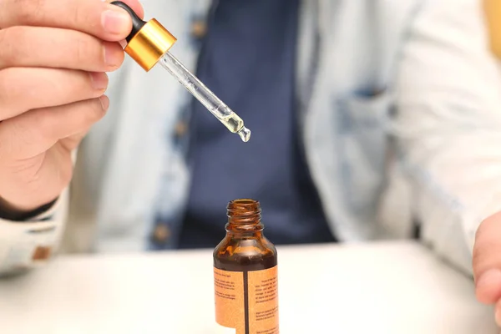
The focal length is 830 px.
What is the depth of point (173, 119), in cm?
69.5
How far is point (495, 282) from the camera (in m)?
0.444
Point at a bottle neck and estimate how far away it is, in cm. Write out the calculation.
Pixel: (244, 218)
Edge pixels: (237, 199), (250, 235)
Apparent size = sqrt((250 - 237)^2 + (235 - 199)^2) = 38 px
Real size ≈ 2.0 cm
Distance = focal length * real size / apparent size = 830 * 2.0 / 38 = 43.7 cm
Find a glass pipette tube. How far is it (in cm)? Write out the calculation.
Pixel: (205, 96)
Edge pixels: (163, 56), (249, 138)
Apparent size = sqrt((249 - 163)^2 + (138 - 56)^2) = 119 px
Real size ≈ 6.6 cm
Distance = focal length * real size / apparent size = 830 * 6.6 / 119 = 46.0 cm
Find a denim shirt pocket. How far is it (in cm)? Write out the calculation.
Pixel: (363, 147)
Edge pixels: (361, 212), (364, 95)
Apparent size = sqrt((364 - 361)^2 + (212 - 95)^2) = 117 px
Real size ≈ 10.5 cm
Distance = focal length * real size / apparent size = 830 * 10.5 / 117 = 74.5 cm
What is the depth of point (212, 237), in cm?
71.2
